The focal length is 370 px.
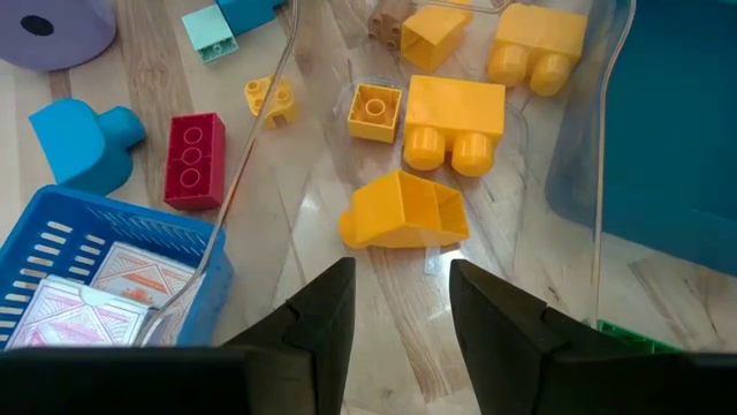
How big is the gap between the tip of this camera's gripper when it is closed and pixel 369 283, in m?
0.136

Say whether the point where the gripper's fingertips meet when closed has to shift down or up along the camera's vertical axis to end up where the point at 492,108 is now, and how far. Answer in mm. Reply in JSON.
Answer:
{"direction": "up", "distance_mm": 85}

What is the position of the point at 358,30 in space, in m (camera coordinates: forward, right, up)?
(0.316, -0.009, 0.153)

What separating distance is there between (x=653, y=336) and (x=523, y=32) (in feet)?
0.718

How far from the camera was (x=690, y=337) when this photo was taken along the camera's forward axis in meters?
0.226

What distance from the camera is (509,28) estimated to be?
272mm

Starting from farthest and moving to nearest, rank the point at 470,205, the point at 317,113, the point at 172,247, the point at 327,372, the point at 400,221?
the point at 317,113, the point at 470,205, the point at 172,247, the point at 400,221, the point at 327,372

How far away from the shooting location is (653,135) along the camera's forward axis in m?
0.275

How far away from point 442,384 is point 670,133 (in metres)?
0.248

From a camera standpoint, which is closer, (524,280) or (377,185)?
(377,185)

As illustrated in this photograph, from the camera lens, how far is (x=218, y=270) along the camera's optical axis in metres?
0.207

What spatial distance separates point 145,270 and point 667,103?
1.276 feet

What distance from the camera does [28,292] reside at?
0.207 meters

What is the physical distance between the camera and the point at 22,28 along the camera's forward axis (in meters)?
0.267

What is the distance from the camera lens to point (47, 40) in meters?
0.281

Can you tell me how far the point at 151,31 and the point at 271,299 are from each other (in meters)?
0.260

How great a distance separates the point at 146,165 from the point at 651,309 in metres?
0.358

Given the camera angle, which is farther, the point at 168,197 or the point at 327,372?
the point at 168,197

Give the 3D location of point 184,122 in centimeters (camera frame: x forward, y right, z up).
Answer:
(26.2, -13.0, 6.2)

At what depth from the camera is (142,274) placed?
22.5 cm

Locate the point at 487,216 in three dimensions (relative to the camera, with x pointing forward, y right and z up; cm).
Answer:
(25.6, 8.1, -0.3)

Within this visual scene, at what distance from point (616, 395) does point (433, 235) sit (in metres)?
0.174

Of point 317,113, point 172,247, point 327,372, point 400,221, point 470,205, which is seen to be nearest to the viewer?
point 327,372

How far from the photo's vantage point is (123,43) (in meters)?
0.318

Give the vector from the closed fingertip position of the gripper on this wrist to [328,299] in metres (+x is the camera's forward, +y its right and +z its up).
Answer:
(-0.032, -0.019, 0.000)

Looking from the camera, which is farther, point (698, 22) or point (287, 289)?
point (698, 22)

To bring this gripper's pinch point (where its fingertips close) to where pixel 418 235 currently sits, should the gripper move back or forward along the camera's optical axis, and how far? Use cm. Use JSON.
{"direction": "forward", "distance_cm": 10.6}
